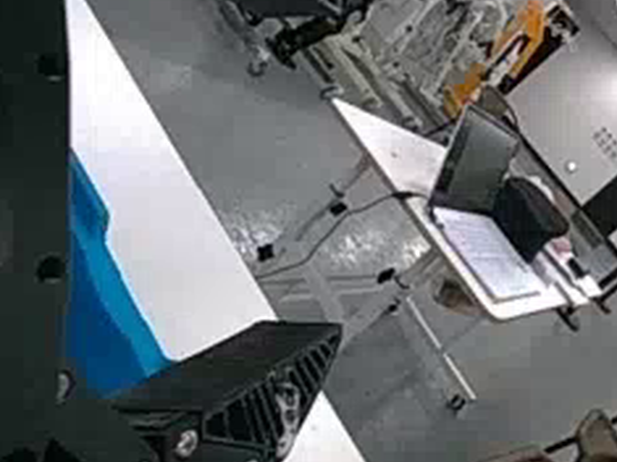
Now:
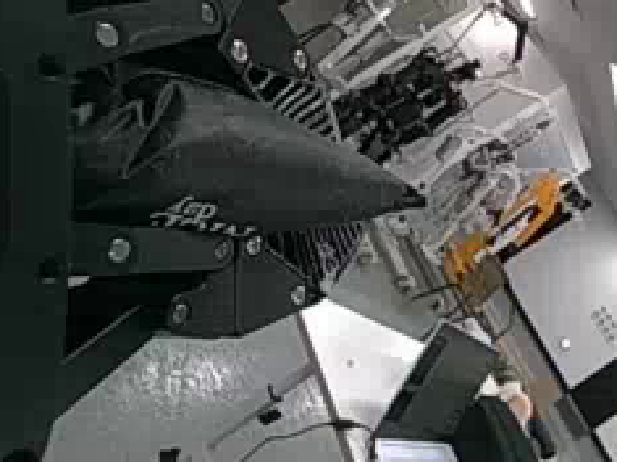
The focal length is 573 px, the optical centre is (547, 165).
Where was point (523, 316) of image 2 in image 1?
[528, 146]
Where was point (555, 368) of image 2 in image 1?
[565, 189]
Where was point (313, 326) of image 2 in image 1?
[357, 127]
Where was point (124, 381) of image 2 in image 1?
hidden
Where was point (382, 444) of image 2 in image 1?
[438, 209]
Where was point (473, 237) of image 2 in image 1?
[468, 74]
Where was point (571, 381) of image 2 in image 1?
[581, 199]
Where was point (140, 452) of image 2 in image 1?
hidden
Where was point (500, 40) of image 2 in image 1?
out of view
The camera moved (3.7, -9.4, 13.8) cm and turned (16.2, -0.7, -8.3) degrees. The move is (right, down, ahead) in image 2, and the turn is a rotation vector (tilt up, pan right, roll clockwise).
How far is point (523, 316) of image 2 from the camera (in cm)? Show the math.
Same point in image 1: (528, 146)
Lens distortion: small
With the camera's turn undone = (528, 146) rotated by (-16.2, 0.7, 8.3) degrees = (526, 308)
Parallax in y = 308 - 316 = -8 px, too small to triangulate
Depth by eye: about 867.6 cm
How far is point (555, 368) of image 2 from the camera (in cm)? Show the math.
Same point in image 1: (565, 189)
Lens distortion: small
With the camera's turn undone = (565, 189) rotated by (-16.2, 0.7, 8.3) degrees = (557, 360)
Parallax in y = 360 - 368 = -8 px, too small to triangulate
Depth by eye: about 848.9 cm
